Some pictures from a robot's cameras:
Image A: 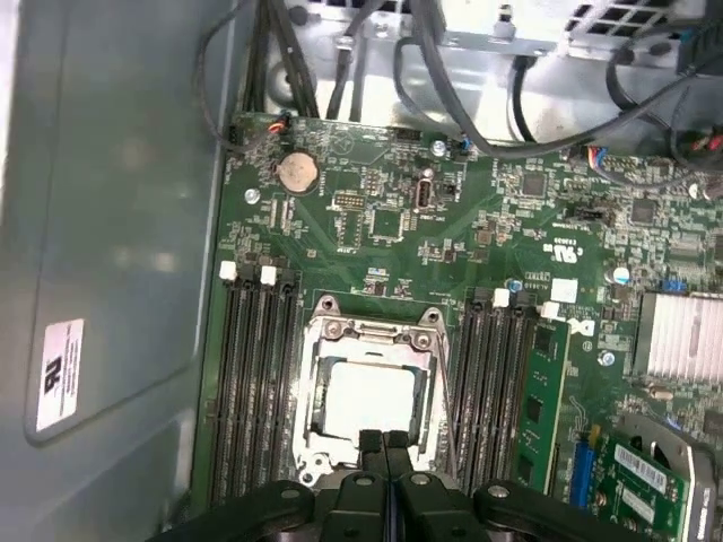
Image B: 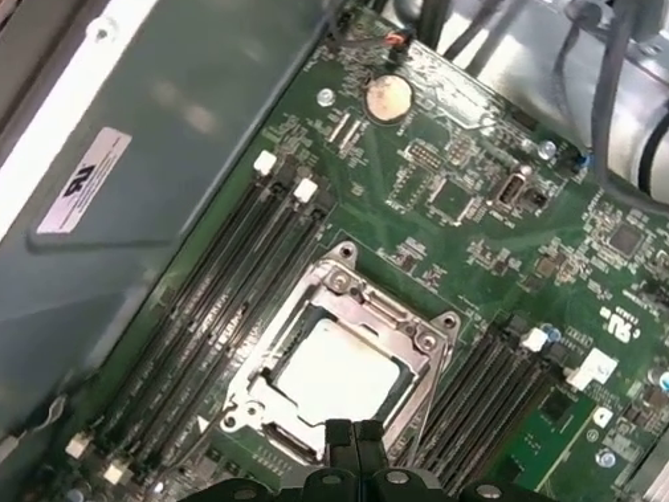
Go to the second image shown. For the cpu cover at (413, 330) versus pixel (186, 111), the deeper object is the cpu cover at (413, 330).
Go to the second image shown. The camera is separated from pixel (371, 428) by 14.8 cm.
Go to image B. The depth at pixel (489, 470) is 23.4 cm.
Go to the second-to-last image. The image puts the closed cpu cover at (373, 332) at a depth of 23.0 cm.
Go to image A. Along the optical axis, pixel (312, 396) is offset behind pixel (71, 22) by 12.0 cm.
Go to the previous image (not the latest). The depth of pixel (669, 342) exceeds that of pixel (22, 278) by 11.2 cm.
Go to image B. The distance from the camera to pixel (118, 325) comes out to 23.4 cm.
